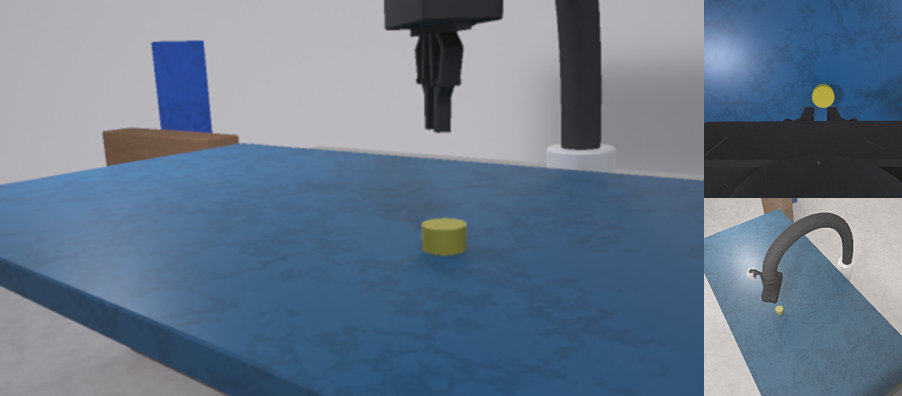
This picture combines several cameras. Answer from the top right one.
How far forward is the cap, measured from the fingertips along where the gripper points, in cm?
7.8 cm
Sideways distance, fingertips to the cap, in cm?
right: 0.4 cm
